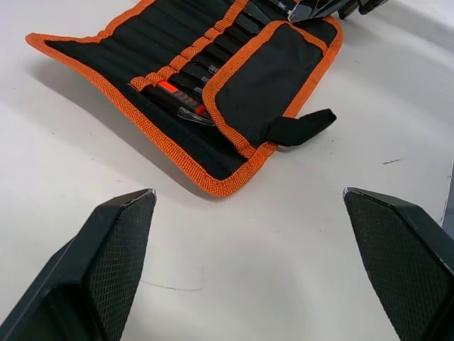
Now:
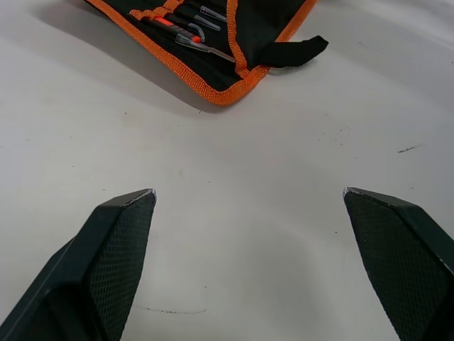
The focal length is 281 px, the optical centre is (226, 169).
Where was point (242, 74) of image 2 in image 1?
moved
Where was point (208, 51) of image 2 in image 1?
moved
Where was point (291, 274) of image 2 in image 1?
[269, 271]
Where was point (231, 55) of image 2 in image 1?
moved
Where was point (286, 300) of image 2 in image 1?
[262, 293]
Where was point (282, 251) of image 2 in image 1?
[264, 250]
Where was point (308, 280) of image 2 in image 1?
[283, 277]
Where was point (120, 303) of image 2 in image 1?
on the gripper
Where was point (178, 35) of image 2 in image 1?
moved
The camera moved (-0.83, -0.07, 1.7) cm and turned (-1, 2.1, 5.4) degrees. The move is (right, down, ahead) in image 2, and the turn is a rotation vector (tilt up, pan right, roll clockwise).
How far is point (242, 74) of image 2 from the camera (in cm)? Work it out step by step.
In image 1: it moved, so can't triangulate
Depth by eye ≈ 18.2 cm
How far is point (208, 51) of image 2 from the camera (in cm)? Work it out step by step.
In image 1: it moved, so can't triangulate
Depth by eye ≈ 18.8 cm
